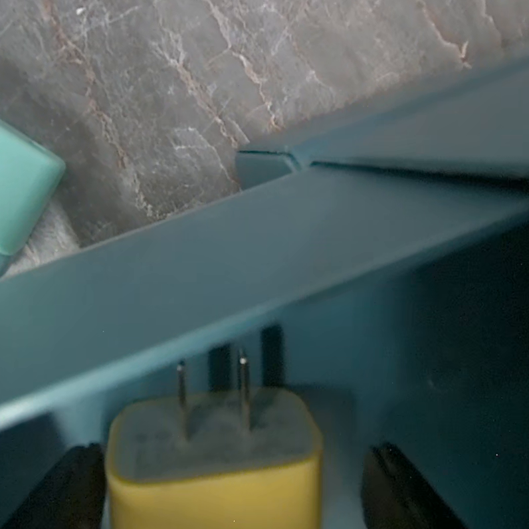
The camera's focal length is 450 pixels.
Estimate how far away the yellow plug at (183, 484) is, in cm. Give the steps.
Physical span ≈ 3.9 cm
Opposite edges: (108, 484), (319, 484)
Span in the image = 319 - 108 = 211 px
Depth = focal length * physical span / span in the image = 450 * 3.9 / 211 = 8.3 cm
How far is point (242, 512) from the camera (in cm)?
8.1
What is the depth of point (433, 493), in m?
0.078
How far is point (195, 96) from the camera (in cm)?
17.3
